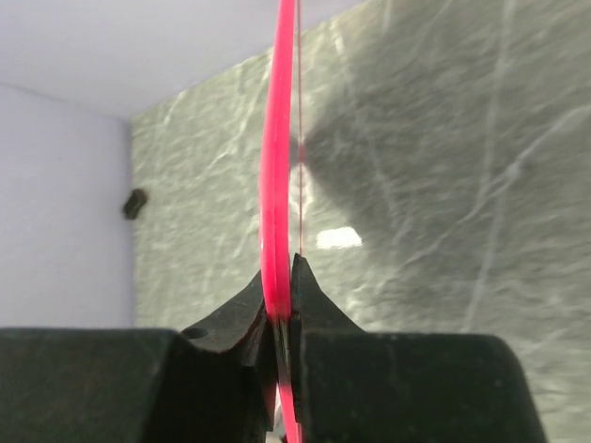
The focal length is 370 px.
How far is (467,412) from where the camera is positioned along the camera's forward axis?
30 mm

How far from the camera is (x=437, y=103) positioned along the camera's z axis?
44.2 cm

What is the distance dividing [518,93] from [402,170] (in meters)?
0.15

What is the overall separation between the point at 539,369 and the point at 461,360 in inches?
17.04

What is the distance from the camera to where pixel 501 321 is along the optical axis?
391mm

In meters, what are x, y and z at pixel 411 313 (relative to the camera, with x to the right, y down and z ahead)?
(0.142, 0.112, 0.450)

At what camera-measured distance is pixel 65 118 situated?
29.91 inches

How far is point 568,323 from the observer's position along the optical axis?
357mm

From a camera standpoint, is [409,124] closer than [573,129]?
No

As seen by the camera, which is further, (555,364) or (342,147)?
(342,147)

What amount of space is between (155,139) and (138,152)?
0.214 ft

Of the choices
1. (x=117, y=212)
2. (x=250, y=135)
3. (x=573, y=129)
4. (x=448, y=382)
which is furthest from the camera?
(x=117, y=212)

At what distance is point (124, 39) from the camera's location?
1.877ft

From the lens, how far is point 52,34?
0.55 m

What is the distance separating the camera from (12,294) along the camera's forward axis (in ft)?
2.14

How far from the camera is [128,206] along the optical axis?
0.80m

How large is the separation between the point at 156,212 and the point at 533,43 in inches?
26.93

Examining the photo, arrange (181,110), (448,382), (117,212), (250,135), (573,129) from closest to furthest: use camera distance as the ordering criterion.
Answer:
(448,382), (573,129), (250,135), (181,110), (117,212)

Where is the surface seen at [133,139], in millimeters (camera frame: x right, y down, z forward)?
(-364, -185, 831)

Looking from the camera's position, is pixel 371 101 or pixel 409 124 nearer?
pixel 409 124

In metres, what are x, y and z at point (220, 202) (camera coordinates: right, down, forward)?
(-0.133, -0.034, 0.656)

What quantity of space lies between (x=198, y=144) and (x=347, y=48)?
328 mm

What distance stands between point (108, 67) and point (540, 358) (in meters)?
0.76
